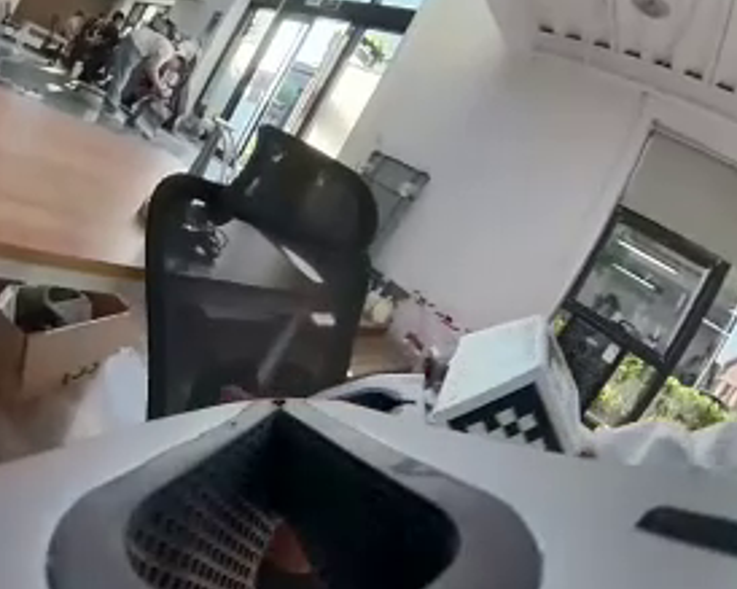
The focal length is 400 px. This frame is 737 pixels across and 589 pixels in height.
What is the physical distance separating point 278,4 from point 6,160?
602.8cm

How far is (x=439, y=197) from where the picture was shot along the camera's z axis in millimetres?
3516

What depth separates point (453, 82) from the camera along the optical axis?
3.501 metres

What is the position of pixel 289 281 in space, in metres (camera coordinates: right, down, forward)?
(-0.141, -0.022, 0.725)

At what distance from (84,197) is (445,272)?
10.065ft

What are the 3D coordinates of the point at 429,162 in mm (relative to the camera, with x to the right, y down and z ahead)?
(571, -1163, 3570)

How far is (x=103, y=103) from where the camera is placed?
12.937 feet

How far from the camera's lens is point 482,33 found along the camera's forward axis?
3.379 meters

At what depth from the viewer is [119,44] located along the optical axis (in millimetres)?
3707

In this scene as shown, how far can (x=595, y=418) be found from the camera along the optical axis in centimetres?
312.7

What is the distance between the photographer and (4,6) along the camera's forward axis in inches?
130.60

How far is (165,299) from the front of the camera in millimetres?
531

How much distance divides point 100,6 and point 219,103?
258.5cm

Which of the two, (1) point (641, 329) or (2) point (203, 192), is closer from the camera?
(2) point (203, 192)

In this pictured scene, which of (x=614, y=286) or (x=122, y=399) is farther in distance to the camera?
(x=614, y=286)

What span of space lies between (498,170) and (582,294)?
1.184 m

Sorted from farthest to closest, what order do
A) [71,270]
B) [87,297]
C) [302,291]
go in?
[87,297] > [302,291] > [71,270]

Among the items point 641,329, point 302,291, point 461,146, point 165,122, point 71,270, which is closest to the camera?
point 71,270

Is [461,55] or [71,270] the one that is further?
[461,55]

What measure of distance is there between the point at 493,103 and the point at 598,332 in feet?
6.869

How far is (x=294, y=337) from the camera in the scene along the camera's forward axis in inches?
30.01

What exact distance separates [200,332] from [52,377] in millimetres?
856

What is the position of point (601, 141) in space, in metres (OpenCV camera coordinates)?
(1.880, -1.115, 2.966)
